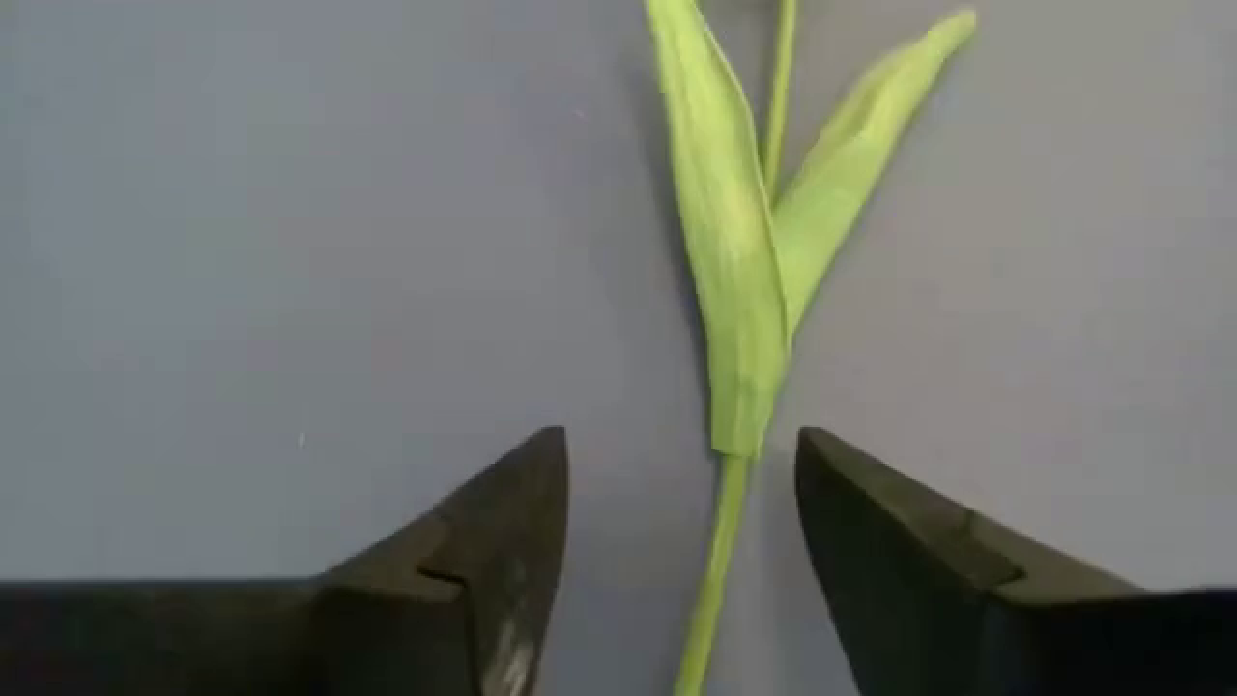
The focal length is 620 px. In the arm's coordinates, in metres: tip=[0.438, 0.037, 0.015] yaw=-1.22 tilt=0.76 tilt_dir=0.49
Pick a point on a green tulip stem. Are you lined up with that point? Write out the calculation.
Green tulip stem: pixel (737, 466)
Going straight down, the gripper lands at: (690, 470)
Offset right in the image ≈ 0.009 m
Offset up in the image ≈ 0.001 m
Image right, in the arm's axes = (cos(yaw), sin(yaw)) = (cos(-1.22), sin(-1.22)) = (0.344, -0.939)
Image up, in the arm's axes = (-sin(yaw), cos(yaw)) = (0.939, 0.344)
Move = offset right × image right + offset up × image up = 0.009 × (0.344, -0.939) + 0.001 × (0.939, 0.344) = (0.004, -0.008) m
Target = tip + move = (0.438, 0.037) + (0.004, -0.008) = (0.442, 0.029) m
Distance to move = √(0.004² + (-0.008)²) = 0.009 m
Lined up (within 0.02 m)? 0.009 < 0.02, so yes
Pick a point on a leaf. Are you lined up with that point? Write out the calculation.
Leaf: pixel (822, 202)
Going straight down, the gripper lands at: (690, 470)
Offset right in the image ≈ 0.028 m
Offset up in the image ≈ 0.051 m
Image right, in the arm's axes = (cos(yaw), sin(yaw)) = (cos(-1.22), sin(-1.22)) = (0.344, -0.939)
Image up, in the arm's axes = (-sin(yaw), cos(yaw)) = (0.939, 0.344)
Move = offset right × image right + offset up × image up = 0.028 × (0.344, -0.939) + 0.051 × (0.939, 0.344) = (0.058, -0.009) m
Target = tip + move = (0.438, 0.037) + (0.058, -0.009) = (0.496, 0.028) m
Distance to move = √(0.058² + (-0.009)²) = 0.059 m
Lined up (within 0.02 m)? 0.059 ≥ 0.02, so no
